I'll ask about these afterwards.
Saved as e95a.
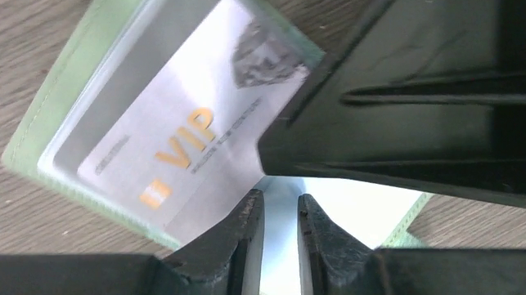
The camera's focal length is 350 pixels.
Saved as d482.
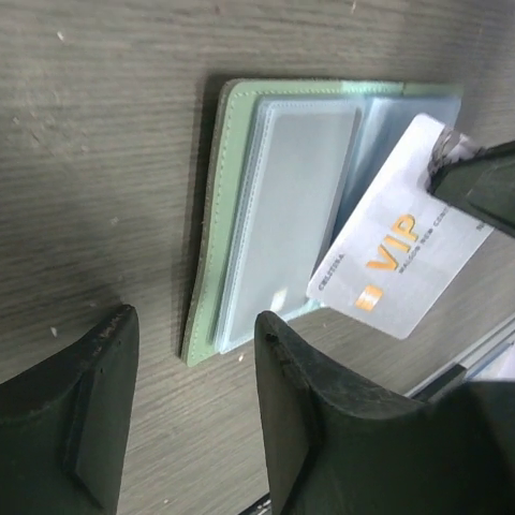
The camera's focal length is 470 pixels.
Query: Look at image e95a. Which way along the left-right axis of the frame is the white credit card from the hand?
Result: left
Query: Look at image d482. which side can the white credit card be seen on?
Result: right
